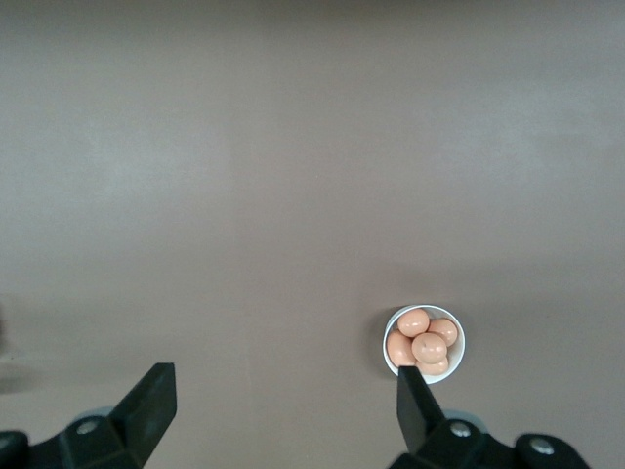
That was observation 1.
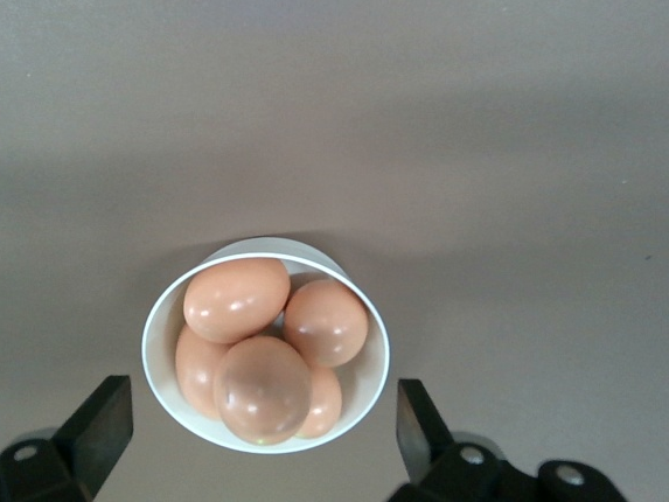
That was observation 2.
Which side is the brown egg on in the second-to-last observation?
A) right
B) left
A
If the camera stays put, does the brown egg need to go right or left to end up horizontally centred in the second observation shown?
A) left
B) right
B
